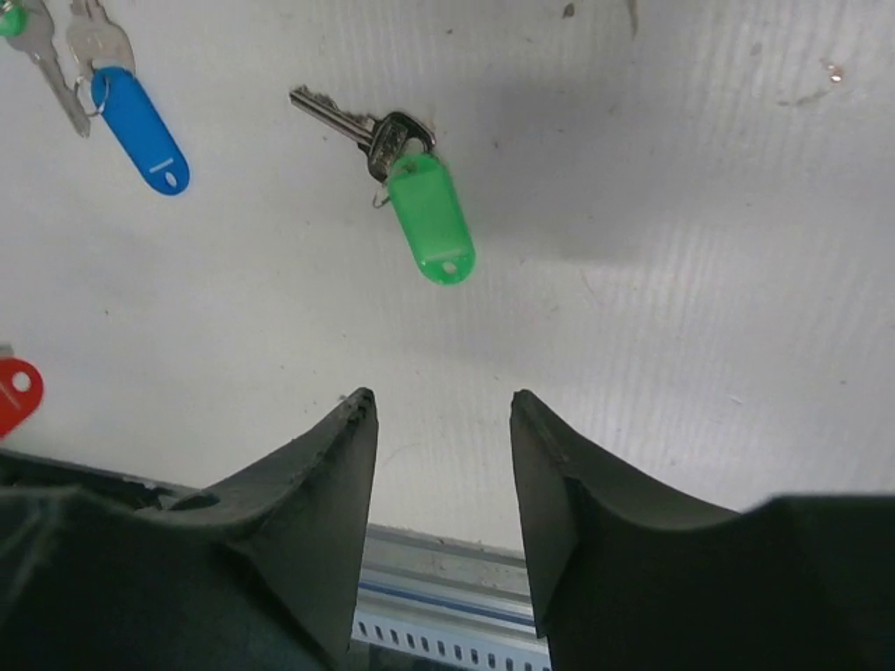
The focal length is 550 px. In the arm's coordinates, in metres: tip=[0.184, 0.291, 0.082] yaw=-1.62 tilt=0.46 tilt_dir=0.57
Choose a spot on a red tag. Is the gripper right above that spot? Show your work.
Red tag: pixel (20, 378)
Going straight down, the gripper lands at: (494, 302)
Gap right in the picture ≈ -0.270 m
Gap up in the picture ≈ -0.082 m
Picture right, in the arm's axes = (cos(yaw), sin(yaw)) = (cos(-1.62), sin(-1.62)) = (-0.049, -0.999)
Picture up, in the arm's axes = (-sin(yaw), cos(yaw)) = (0.999, -0.049)
Move = gap right × picture right + gap up × picture up = -0.270 × (-0.049, -0.999) + (-0.082) × (0.999, -0.049) = (-0.069, 0.274) m
New position = tip + move = (0.184, 0.291) + (-0.069, 0.274) = (0.115, 0.565) m
Distance to move = √((-0.069)² + 0.274²) = 0.283 m
Lined up (within 0.02 m)? 0.283 ≥ 0.02, so no
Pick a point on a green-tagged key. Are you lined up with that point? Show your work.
Green-tagged key: pixel (417, 181)
Going straight down, the gripper lands at: (494, 302)
Gap right in the picture ≈ -0.026 m
Gap up in the picture ≈ 0.045 m
Picture right, in the arm's axes = (cos(yaw), sin(yaw)) = (cos(-1.62), sin(-1.62)) = (-0.049, -0.999)
Picture up, in the arm's axes = (-sin(yaw), cos(yaw)) = (0.999, -0.049)
Move = gap right × picture right + gap up × picture up = -0.026 × (-0.049, -0.999) + 0.045 × (0.999, -0.049) = (0.046, 0.024) m
New position = tip + move = (0.184, 0.291) + (0.046, 0.024) = (0.230, 0.315) m
Distance to move = √(0.046² + 0.024²) = 0.052 m
Lined up (within 0.02 m)? 0.052 ≥ 0.02, so no
